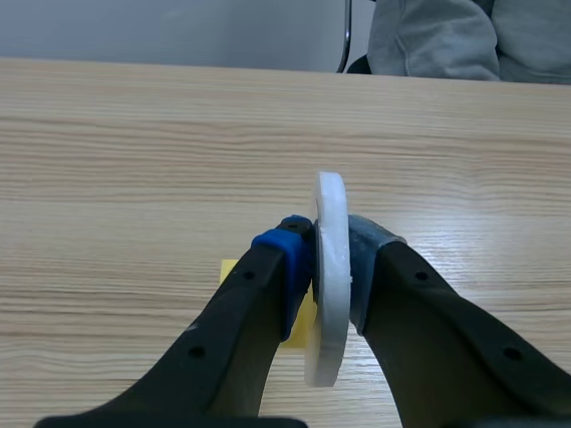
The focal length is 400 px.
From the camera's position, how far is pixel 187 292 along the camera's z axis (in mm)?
220

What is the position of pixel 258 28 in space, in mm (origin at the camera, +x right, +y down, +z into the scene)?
(-59, -409, 869)

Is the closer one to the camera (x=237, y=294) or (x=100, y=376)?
(x=237, y=294)

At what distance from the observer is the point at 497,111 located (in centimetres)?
31.6

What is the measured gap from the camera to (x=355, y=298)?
4.37 inches

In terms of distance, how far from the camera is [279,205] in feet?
0.84

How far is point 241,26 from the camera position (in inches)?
33.92

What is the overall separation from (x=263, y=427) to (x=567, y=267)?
260 mm

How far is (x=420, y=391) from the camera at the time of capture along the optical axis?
0.08 metres

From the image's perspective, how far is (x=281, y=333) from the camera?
0.361ft

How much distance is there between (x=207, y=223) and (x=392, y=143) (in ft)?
0.48

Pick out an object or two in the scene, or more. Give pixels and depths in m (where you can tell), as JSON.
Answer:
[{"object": "white disc", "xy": [330, 210], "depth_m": 0.107}, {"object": "yellow scrap", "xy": [302, 328]}]

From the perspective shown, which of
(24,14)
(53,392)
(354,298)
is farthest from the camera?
(24,14)

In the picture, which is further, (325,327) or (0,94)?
(0,94)

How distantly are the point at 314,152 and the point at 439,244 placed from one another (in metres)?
0.10

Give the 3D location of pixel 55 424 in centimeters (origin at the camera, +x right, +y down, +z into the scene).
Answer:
(-2.7, 2.5, 4.6)

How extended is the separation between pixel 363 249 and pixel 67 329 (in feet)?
0.57

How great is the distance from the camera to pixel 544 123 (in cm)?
31.0
